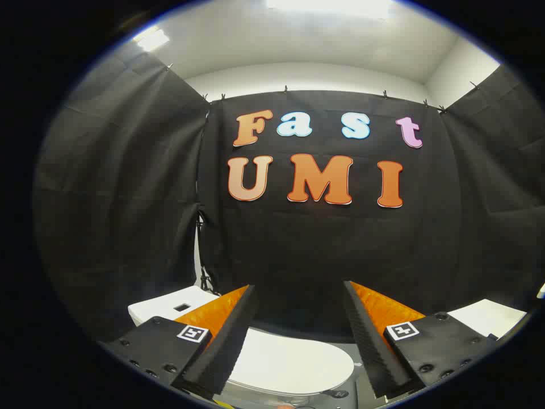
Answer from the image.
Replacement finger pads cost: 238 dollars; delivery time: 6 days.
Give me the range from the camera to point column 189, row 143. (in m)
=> 1.26 m
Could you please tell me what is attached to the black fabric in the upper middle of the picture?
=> Colourful letters
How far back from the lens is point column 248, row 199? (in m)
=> 1.22 m
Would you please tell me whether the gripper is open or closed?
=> The gripper is open.
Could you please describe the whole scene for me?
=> A fisheye view shows a space enclosed by black fabric, with colourful letters on the back panel and a pale wall and ceiling above. Two gripper fingers in black and orange reach in from the bottom, and a smooth white rounded object lies between them.
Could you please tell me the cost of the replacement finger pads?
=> 238 dollars
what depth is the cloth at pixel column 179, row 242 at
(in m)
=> 1.20 m
